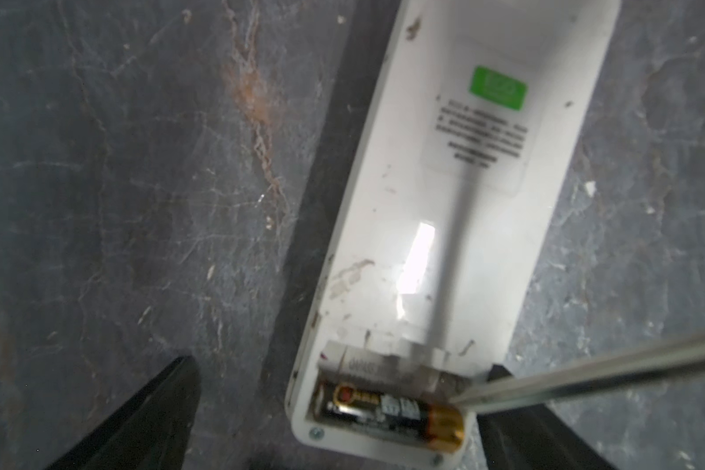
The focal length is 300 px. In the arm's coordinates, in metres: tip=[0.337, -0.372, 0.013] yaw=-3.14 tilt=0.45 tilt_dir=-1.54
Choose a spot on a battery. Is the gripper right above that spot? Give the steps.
Battery: pixel (403, 420)
Going straight down, the gripper lands at: (330, 379)
Error right in the picture ≈ 0.020 m
Error up in the picture ≈ -0.003 m
Picture right, in the arm's axes = (cos(yaw), sin(yaw)) = (cos(-3.14), sin(-3.14)) = (-1.000, -0.002)
Picture up, in the arm's axes = (-sin(yaw), cos(yaw)) = (0.002, -1.000)
Move = error right · picture right + error up · picture up = 0.020 · (-1.000, -0.002) + (-0.003) · (0.002, -1.000) = (-0.020, 0.003) m
Goal = tip + move = (0.337, -0.372) + (-0.020, 0.003) = (0.317, -0.369) m
Length of the move = √((-0.020)² + 0.003²) = 0.02022 m
Lined up (within 0.02 m)? 0.02022 ≥ 0.02, so no
